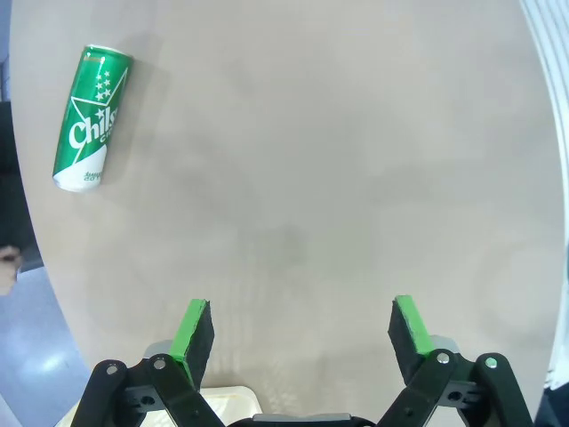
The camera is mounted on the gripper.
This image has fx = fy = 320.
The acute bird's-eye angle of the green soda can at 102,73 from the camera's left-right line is 72°.
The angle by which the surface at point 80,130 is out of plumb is 62°.
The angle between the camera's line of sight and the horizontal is 78°.
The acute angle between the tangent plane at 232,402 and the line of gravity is 5°.
